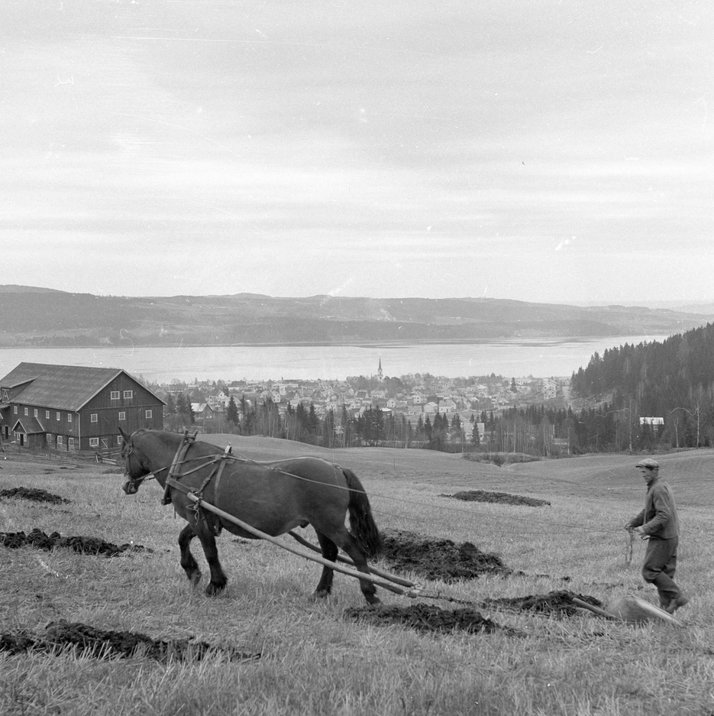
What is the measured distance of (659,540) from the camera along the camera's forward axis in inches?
462

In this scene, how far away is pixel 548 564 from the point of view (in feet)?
62.6

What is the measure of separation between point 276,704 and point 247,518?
562cm

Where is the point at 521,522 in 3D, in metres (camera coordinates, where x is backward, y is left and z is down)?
(-28.79, -6.04, 6.08)

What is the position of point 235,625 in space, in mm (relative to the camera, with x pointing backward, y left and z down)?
(-8776, 1372, 3027)

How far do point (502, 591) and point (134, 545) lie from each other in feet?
22.0

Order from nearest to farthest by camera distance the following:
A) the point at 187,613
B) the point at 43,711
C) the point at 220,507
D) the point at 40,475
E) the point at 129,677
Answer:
the point at 43,711 → the point at 129,677 → the point at 187,613 → the point at 220,507 → the point at 40,475

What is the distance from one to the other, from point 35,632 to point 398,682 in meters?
3.74

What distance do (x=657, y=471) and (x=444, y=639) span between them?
520cm

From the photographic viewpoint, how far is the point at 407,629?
29.6 feet

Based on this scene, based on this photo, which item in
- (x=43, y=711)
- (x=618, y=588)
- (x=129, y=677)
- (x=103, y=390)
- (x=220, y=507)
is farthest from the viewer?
(x=103, y=390)

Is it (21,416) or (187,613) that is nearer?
(187,613)

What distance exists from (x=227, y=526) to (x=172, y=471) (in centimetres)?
116

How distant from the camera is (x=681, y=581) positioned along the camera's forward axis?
16002 mm

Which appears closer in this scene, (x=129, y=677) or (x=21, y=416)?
(x=129, y=677)

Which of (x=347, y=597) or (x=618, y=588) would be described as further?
(x=618, y=588)

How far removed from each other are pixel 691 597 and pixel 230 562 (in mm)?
7972

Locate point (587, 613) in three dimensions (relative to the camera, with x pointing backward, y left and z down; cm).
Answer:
(-1077, -317, 353)

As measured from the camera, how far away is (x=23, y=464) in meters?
49.6

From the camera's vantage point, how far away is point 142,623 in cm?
857

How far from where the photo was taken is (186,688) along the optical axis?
5.63 metres

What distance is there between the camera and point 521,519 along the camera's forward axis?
29.9m

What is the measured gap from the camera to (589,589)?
1453 cm
